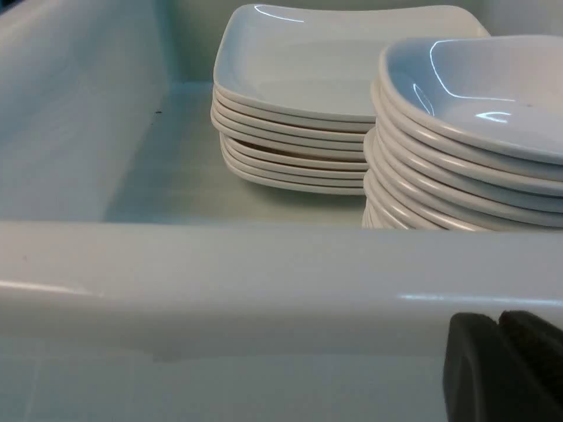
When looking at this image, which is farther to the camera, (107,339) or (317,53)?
(317,53)

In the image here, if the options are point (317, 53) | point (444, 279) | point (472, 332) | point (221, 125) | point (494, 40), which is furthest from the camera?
point (317, 53)

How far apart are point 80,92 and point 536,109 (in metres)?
0.29

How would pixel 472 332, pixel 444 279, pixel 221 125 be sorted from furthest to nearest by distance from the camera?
pixel 221 125 > pixel 444 279 > pixel 472 332

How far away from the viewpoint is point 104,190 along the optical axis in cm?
40.5

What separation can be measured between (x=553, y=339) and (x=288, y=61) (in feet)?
1.21

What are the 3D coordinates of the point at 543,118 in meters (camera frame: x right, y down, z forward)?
(0.122, -0.043, 0.248)

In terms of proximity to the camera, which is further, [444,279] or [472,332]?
[444,279]

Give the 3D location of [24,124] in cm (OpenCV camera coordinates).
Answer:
(-14.3, -4.8, 29.7)

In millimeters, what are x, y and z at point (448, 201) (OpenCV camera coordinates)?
(65, -4, 204)

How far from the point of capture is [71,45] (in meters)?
0.36

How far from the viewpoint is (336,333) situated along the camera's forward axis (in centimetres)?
12.4

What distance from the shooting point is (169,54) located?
57.4cm

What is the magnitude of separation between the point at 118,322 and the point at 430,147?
0.13 metres

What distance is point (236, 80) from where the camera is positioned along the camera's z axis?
0.39 m

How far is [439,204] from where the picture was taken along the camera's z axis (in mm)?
208

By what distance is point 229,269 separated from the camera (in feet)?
0.42

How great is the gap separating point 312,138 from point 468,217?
0.556 feet

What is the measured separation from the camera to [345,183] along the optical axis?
37.7 centimetres

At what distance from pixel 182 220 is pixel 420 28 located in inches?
11.08

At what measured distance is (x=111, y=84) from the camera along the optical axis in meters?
0.43

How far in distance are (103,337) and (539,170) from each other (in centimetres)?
15.3

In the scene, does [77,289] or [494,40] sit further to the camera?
[494,40]
